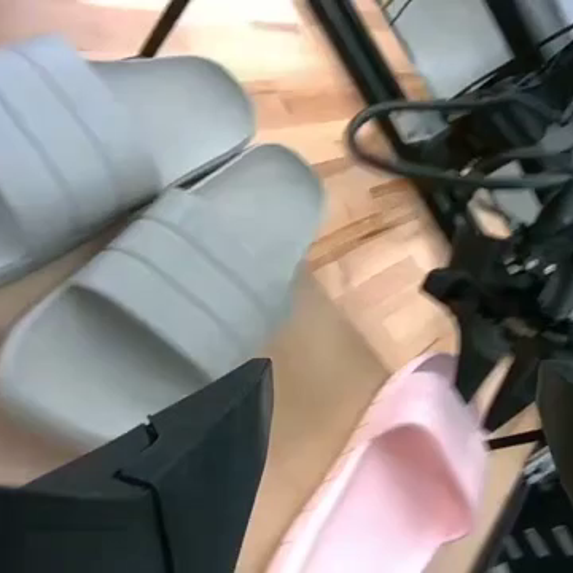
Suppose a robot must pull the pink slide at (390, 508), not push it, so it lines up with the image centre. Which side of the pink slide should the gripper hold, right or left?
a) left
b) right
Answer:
a
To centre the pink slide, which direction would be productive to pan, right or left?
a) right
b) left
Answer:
a
